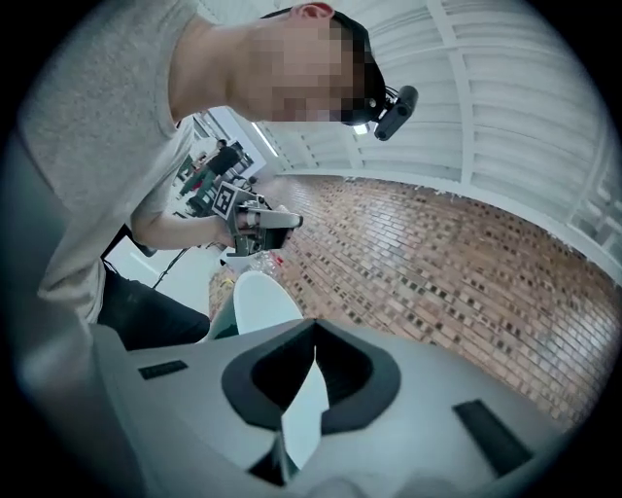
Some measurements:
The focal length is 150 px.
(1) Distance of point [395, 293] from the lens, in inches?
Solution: roughly 34.6 inches
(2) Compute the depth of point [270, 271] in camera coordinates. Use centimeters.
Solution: roughly 130.2 centimeters
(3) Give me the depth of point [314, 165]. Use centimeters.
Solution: roughly 332.2 centimeters
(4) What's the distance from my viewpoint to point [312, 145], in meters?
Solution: roughly 2.761 meters
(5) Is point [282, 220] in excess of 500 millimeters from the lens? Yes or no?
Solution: no
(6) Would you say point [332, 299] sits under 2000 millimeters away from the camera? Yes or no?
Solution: yes
